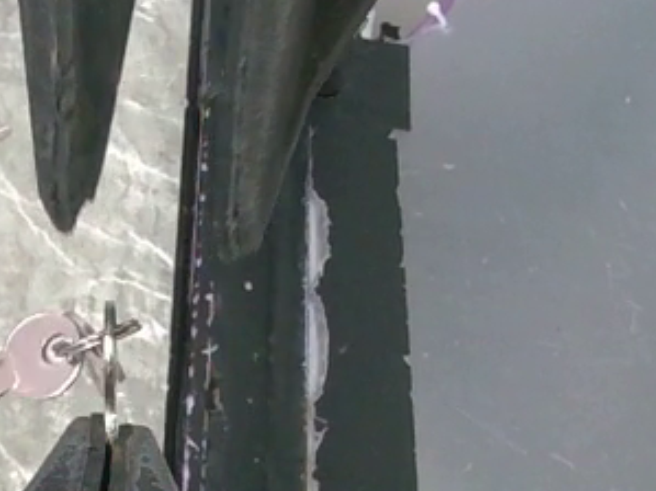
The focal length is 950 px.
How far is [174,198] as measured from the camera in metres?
0.530

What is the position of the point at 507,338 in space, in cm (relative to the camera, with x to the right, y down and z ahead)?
(9.4, 5.1, 53.3)

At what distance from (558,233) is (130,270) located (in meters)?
0.247

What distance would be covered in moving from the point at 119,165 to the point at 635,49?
13.61 inches

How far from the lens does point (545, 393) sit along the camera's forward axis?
0.522 meters

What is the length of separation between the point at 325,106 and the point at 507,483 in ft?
0.788

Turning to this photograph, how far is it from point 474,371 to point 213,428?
0.144m

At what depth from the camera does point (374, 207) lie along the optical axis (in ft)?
1.817

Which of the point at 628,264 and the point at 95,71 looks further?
the point at 628,264

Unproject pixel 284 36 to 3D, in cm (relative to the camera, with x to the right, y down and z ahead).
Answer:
(-0.6, -2.6, 12.4)

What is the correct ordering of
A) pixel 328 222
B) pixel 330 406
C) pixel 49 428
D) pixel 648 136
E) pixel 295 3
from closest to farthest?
pixel 295 3
pixel 49 428
pixel 330 406
pixel 328 222
pixel 648 136

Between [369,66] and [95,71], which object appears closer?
[95,71]

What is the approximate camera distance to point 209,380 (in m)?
0.481

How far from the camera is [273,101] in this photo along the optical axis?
0.126 metres

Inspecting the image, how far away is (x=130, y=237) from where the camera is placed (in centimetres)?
51.2

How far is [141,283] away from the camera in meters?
0.499

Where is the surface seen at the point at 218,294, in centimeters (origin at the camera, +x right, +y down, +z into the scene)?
(-6.0, 2.6, 50.7)

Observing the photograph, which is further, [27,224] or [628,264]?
[628,264]

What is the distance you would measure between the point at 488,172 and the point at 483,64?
3.17 inches

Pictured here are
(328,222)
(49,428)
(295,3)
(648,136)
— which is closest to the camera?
(295,3)

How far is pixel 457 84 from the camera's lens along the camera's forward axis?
61.5 cm

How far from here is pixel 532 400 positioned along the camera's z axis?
518 millimetres

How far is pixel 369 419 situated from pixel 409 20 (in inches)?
10.68
